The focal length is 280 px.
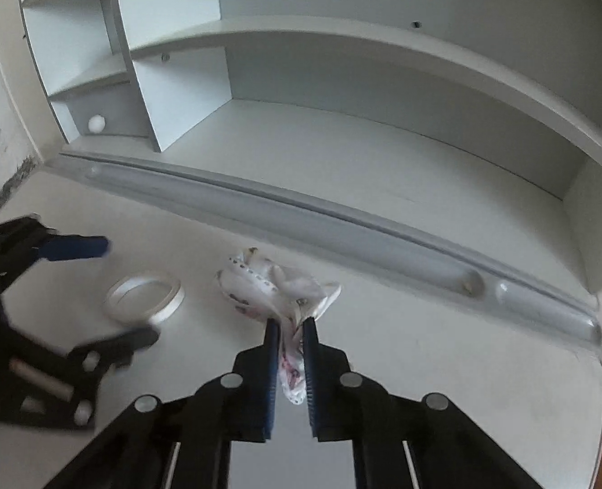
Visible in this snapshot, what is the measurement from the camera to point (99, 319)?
0.151 metres

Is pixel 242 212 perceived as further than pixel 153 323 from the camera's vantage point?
Yes

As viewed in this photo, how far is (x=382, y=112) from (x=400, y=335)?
0.255 metres

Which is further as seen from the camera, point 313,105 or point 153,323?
point 313,105

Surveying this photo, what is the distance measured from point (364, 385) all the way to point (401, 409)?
0.014 m

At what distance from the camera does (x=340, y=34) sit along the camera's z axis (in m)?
0.127

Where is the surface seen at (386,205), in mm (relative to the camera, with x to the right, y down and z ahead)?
(69, -32, 215)

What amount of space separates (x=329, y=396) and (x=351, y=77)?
312mm

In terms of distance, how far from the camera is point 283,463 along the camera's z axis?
10.7 cm

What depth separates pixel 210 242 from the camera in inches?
7.52

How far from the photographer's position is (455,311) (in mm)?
158

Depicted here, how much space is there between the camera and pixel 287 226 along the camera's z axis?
0.200 m

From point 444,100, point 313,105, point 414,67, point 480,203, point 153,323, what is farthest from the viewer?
point 313,105

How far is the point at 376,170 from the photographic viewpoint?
24.2cm

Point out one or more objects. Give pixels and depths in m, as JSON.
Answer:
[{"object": "crumpled white printed plastic bag", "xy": [276, 286], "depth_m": 0.128}, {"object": "white desk", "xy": [425, 372], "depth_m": 0.136}]

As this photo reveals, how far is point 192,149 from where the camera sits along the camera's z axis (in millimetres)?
266

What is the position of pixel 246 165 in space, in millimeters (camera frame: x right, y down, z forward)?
(-50, -73, 245)

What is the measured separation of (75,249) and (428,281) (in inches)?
9.40
